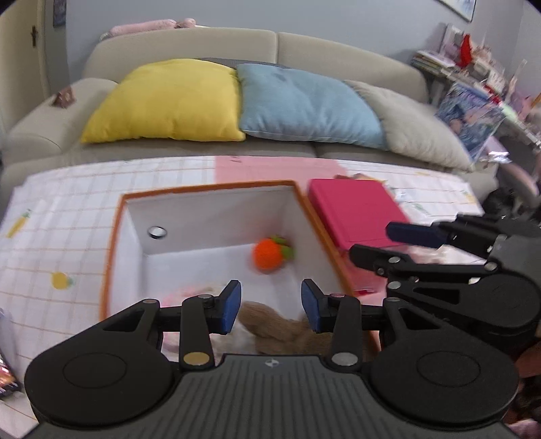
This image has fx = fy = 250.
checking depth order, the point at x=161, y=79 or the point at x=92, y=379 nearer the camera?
The point at x=92, y=379
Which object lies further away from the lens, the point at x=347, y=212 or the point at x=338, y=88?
The point at x=338, y=88
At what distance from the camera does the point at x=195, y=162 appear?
50.4 centimetres
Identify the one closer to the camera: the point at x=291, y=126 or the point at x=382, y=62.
The point at x=291, y=126
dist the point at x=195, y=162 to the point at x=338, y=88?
50.9 centimetres
